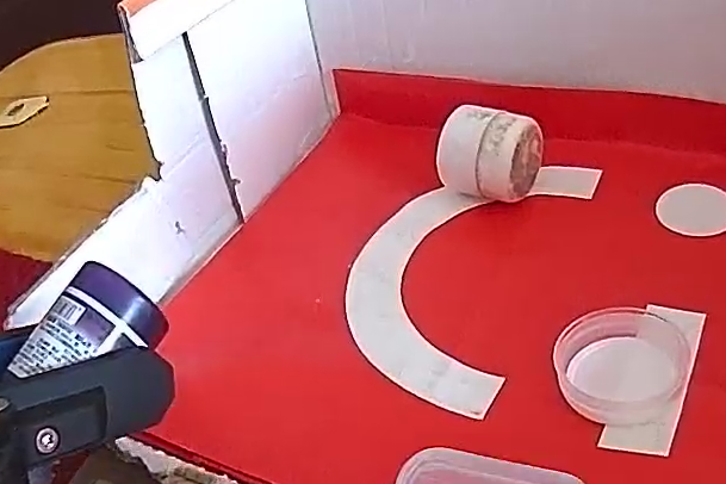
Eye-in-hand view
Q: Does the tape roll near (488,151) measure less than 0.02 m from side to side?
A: No
